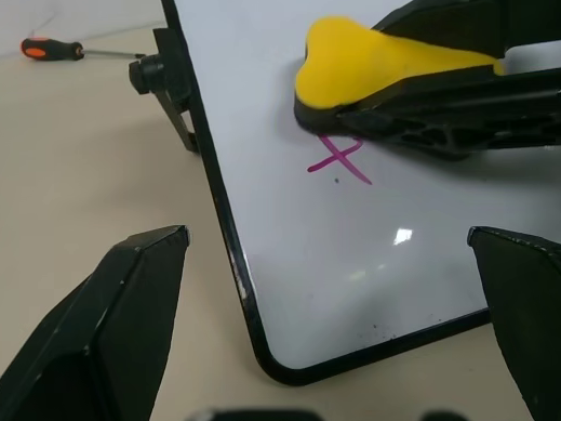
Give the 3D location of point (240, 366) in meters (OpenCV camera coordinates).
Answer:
(-0.014, 0.054, 0.149)

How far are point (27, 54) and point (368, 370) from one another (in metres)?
0.392

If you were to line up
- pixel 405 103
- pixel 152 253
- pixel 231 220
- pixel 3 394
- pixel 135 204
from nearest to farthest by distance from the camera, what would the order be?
pixel 3 394 → pixel 152 253 → pixel 405 103 → pixel 231 220 → pixel 135 204

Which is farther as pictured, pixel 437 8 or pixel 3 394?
pixel 437 8

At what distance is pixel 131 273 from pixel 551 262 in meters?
0.074

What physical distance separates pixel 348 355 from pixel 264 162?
2.84 inches

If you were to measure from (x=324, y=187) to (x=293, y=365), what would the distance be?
6.1 centimetres

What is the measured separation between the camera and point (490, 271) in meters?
0.099

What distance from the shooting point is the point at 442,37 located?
14.2 cm

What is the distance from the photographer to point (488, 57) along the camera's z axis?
0.474 ft

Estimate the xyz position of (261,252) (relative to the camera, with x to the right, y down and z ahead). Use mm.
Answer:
(-7, 14, 147)

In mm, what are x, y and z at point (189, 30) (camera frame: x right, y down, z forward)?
(-36, -72, 169)

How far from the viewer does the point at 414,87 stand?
0.125 meters

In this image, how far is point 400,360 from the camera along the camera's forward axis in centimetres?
14.0

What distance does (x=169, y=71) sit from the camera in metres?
0.160

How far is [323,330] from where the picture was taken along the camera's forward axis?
0.139 metres

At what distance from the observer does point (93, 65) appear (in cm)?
36.0

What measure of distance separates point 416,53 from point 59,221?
0.188 m

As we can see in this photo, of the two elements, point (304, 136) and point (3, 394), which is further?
point (304, 136)

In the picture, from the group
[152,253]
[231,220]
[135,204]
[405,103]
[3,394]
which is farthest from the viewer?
[135,204]

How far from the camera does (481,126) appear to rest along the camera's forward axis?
122 mm

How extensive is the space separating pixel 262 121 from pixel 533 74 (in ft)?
0.294

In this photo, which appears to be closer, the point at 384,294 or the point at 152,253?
the point at 152,253
